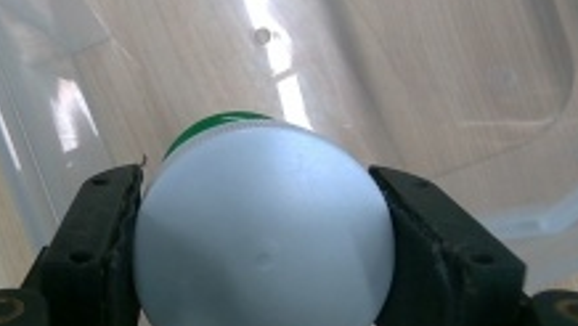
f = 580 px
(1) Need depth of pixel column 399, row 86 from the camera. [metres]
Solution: 0.224m
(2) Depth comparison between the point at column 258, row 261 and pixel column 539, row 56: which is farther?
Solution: Pixel column 539, row 56
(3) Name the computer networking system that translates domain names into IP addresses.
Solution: DNS (Domain Name System)
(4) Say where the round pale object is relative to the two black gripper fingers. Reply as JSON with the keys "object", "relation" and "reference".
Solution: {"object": "round pale object", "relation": "between", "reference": "two black gripper fingers"}
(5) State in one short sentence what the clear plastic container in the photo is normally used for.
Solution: It is normally used for storing or carrying things.
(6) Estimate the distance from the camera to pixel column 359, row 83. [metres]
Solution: 0.221m
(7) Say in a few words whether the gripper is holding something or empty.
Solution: Holding something
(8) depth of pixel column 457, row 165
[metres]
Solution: 0.230m
